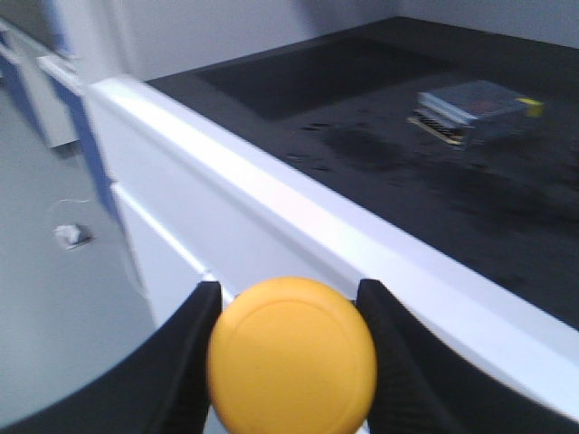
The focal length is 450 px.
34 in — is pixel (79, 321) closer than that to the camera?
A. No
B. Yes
A
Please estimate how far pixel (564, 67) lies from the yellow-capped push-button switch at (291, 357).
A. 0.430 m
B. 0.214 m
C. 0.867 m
C
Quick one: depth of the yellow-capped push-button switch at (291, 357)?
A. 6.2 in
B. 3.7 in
B
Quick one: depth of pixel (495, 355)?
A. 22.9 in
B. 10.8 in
B
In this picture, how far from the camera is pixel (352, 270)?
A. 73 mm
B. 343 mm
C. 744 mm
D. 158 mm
B
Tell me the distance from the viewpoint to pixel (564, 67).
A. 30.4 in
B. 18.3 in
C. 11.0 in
A
